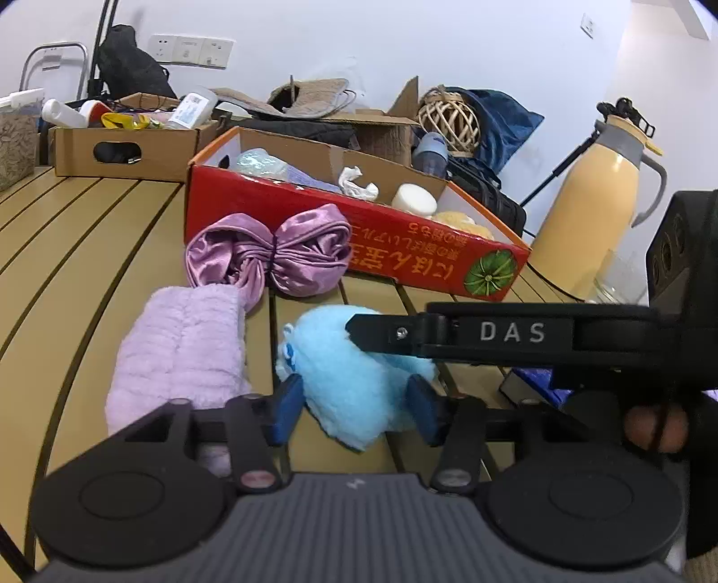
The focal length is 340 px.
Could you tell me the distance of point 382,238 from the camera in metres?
0.273

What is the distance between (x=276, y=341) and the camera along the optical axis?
205 millimetres

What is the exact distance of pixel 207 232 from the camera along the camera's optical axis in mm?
182

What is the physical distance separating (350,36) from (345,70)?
4.62 inches

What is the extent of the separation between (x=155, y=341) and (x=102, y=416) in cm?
5.4

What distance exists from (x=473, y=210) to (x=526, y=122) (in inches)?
25.72

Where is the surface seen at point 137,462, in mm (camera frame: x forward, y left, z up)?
(55, 48, -36)

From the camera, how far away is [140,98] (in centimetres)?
47.0

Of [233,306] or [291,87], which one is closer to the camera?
[233,306]

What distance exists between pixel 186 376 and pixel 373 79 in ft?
3.260

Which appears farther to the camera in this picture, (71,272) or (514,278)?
(514,278)

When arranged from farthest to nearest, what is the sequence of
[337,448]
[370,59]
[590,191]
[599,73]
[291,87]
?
[599,73]
[370,59]
[291,87]
[590,191]
[337,448]

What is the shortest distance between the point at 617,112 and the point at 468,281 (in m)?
1.011

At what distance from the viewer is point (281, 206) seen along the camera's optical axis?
0.240 meters

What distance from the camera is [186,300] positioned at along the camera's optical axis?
0.151 meters

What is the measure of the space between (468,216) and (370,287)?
0.187 meters

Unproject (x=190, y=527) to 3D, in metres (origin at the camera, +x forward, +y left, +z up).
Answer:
(0.042, 0.029, -0.039)

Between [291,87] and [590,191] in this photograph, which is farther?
[291,87]

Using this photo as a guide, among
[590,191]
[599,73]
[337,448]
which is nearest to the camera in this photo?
[337,448]

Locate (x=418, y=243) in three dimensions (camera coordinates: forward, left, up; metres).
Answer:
(0.281, -0.052, 0.048)

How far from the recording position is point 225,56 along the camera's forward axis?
699mm

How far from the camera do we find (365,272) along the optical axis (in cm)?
29.5

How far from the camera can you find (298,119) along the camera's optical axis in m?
0.462
